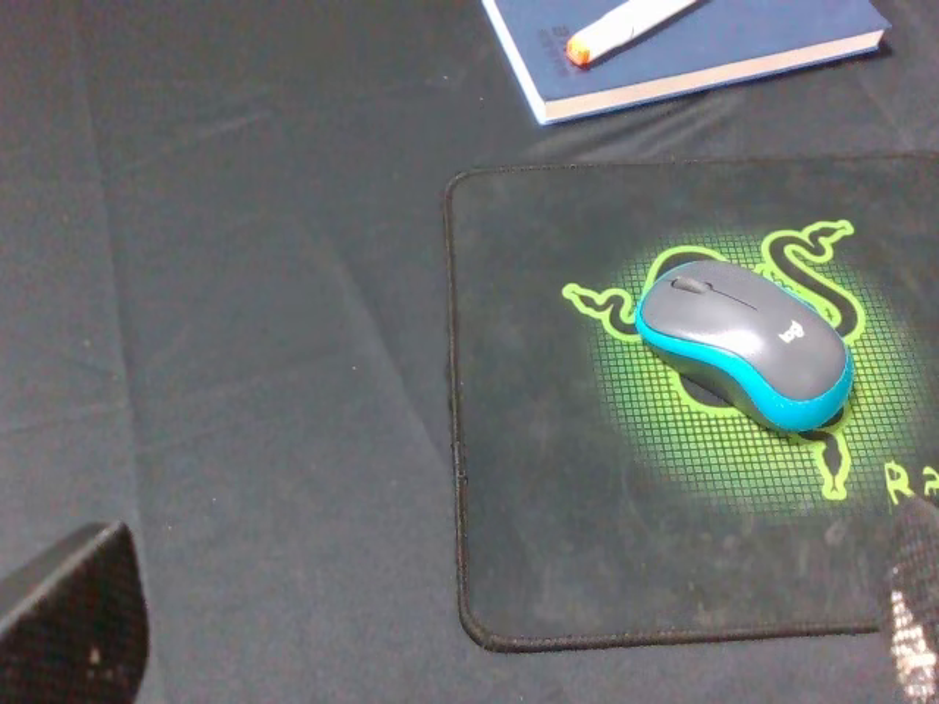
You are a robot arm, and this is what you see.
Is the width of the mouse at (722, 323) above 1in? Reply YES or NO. YES.
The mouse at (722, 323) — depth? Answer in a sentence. The camera sees the mouse at (722, 323) at a depth of 14.5in.
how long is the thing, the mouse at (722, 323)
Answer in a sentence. Lengthwise, the mouse at (722, 323) comes in at around 3.7in.
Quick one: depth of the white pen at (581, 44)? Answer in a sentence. From where the picture was taken, the white pen at (581, 44) is about 18.7in away.
